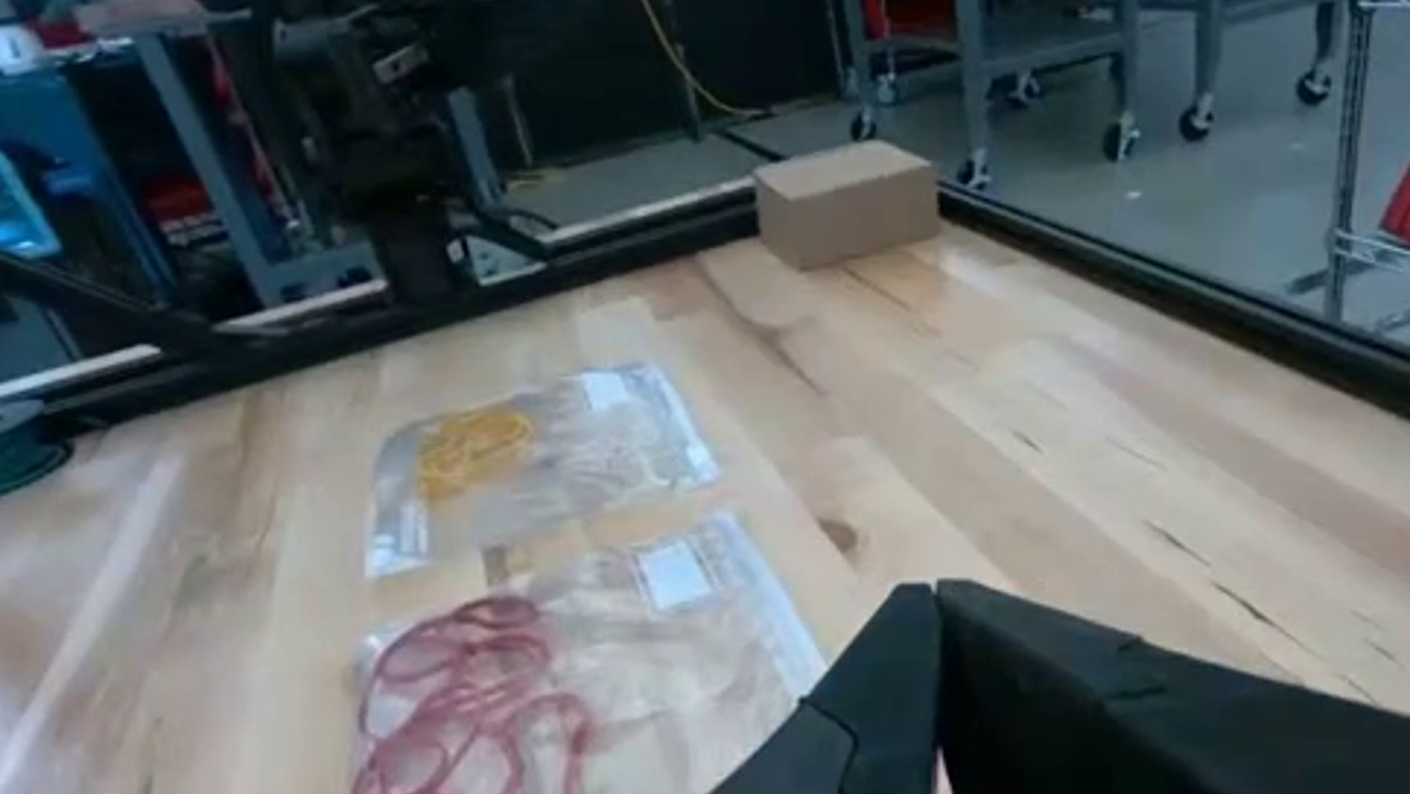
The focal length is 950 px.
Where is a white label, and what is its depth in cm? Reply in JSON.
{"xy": [678, 585], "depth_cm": 36.0}
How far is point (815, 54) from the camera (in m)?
3.992
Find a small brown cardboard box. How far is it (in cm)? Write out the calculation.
Location: (848, 199)
Edges: (760, 225), (936, 181)
Apparent size = √((936 - 760)² + (225 - 181)²) = 181 px
Real size ≈ 12.5 cm
Depth = focal length · real size / apparent size = 950 · 12.5 / 181 = 65.6 cm
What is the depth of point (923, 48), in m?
3.448
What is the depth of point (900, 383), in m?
0.471
